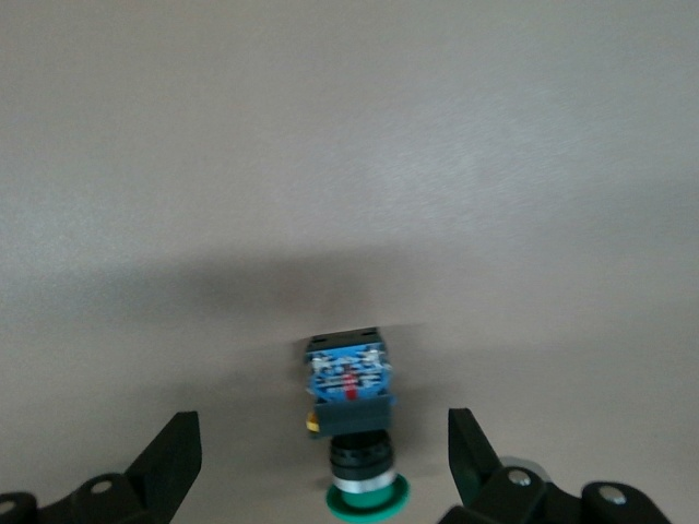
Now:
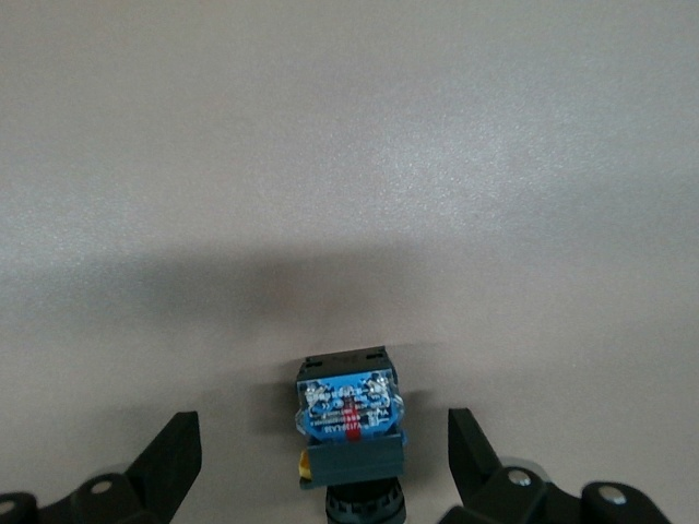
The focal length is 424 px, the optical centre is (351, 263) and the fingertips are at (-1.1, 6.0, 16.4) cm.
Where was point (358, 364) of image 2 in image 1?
[355, 339]
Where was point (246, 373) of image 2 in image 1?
[263, 348]
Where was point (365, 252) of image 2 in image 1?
[360, 250]
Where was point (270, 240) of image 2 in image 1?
[283, 240]
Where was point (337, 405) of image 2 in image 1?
[338, 371]
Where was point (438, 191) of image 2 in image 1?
[422, 198]
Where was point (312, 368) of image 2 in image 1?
[318, 343]
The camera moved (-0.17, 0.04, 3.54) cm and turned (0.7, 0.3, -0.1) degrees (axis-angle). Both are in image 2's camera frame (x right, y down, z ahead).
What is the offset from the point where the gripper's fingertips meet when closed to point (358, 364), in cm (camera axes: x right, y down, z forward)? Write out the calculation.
In image 1: (355, 339)
Lens distortion: small, but the shift is too small to rely on once the turn is undone
Depth ≈ 14.7 cm
Right of the camera = (x − centre x) × depth ÷ focal length = (358 − 351) × 14.7 ÷ 424 = 0.2 cm
Down from the camera = (y − centre y) × depth ÷ focal length = (364 − 263) × 14.7 ÷ 424 = 3.5 cm
Offset = (right, down, depth) − fingertips = (0.2, 3.5, 14.7) − (-1.1, 6.0, 16.4) = (1.3, -2.5, -1.7) cm
Between the fingers? no
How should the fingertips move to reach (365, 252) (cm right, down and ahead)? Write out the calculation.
In image 1: (360, 250)
Lens distortion: small
With the camera's turn undone = (360, 250) rotated by (-0.7, -0.3, 0.1) degrees = (358, 255)
Shift in x = 358 − 365 = -7 px, too small to triangulate
Depth ≈ 16.2 cm
Right of the camera = (x − centre x) × depth ÷ focal length = (365 − 351) × 16.2 ÷ 424 = 0.5 cm
Down from the camera = (y − centre y) × depth ÷ focal length = (252 − 263) × 16.2 ÷ 424 = -0.4 cm
Offset = (right, down, depth) − fingertips = (0.5, -0.4, 16.2) − (-1.1, 6.0, 16.4) = (1.6, -6.4, -0.2) cm
Between the fingers? no
